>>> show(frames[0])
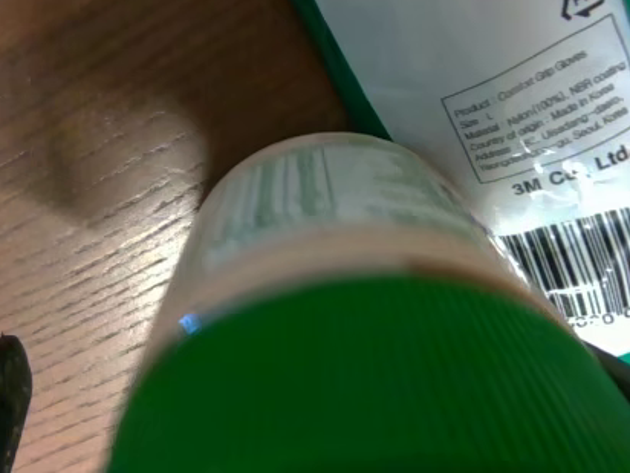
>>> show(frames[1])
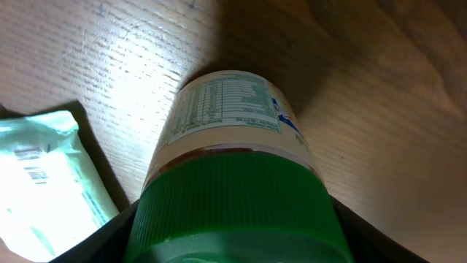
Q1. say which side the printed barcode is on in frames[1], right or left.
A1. left

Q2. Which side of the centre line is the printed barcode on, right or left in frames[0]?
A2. right

